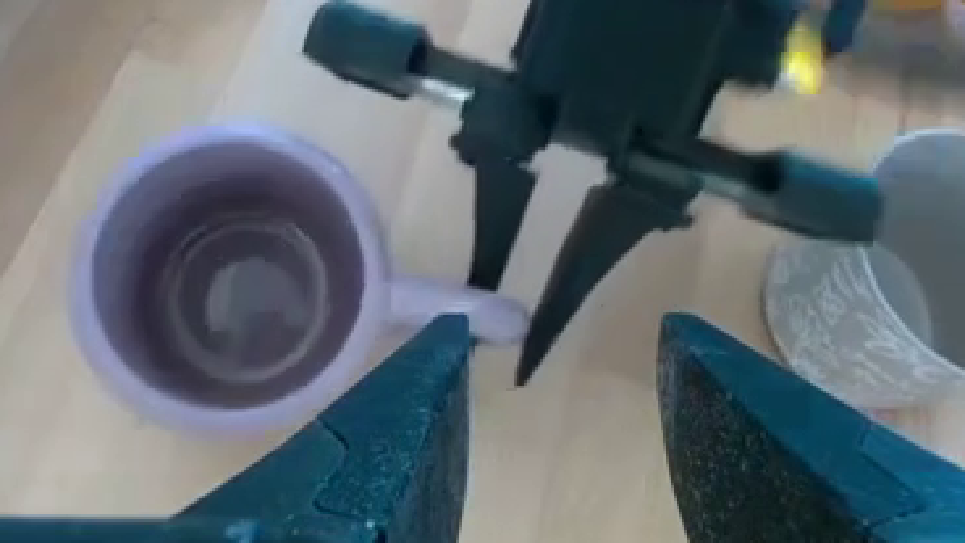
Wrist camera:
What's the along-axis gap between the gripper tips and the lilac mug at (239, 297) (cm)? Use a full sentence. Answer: Counting only the direction the gripper points, the lilac mug at (239, 297) is ahead of the jaw tips by 18.9 centimetres.
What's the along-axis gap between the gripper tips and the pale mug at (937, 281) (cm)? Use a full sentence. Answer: Counting only the direction the gripper points, the pale mug at (937, 281) is ahead of the jaw tips by 25.9 centimetres.
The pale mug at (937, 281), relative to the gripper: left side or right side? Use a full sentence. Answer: Compared with the jaws, the pale mug at (937, 281) is off to the right.
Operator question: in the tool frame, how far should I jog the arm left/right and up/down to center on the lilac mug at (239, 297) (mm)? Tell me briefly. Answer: Go 102 millimetres left and 89 millimetres down.
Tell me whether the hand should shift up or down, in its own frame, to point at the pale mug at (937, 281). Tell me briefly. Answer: The gripper should go down.
